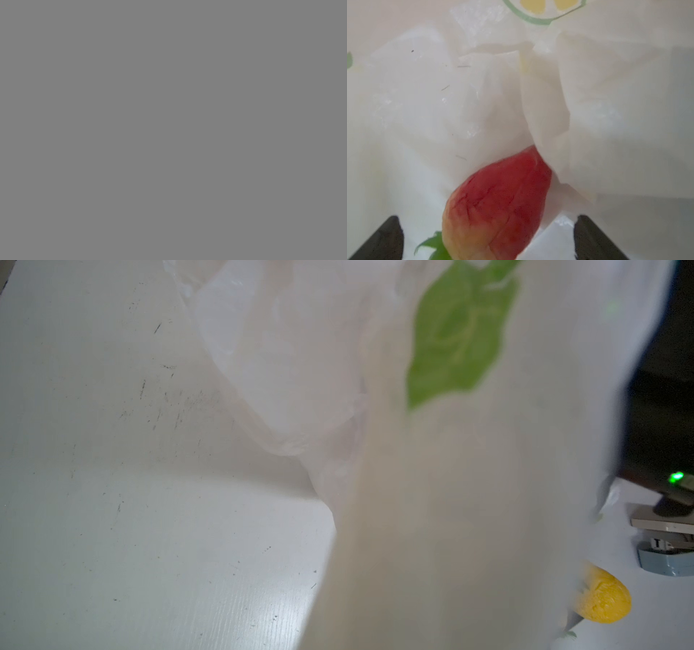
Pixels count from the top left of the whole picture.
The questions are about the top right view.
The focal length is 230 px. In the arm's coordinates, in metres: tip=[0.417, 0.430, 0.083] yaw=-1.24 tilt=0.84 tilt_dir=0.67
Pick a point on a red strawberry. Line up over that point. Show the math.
Red strawberry: pixel (497, 210)
Spot straight below the gripper: (497, 221)
Offset right in the image ≈ -0.001 m
Offset up in the image ≈ 0.003 m
Image right, in the arm's axes = (cos(yaw), sin(yaw)) = (cos(-1.24), sin(-1.24)) = (0.325, -0.946)
Image up, in the arm's axes = (-sin(yaw), cos(yaw)) = (0.946, 0.325)
Move = offset right × image right + offset up × image up = -0.001 × (0.325, -0.946) + 0.003 × (0.946, 0.325) = (0.003, 0.002) m
Goal = tip + move = (0.417, 0.430) + (0.003, 0.002) = (0.420, 0.432) m
Length of the move = √(0.003² + 0.002²) = 0.004 m
Lined up already (within 0.02 m)? 0.004 < 0.02, so yes
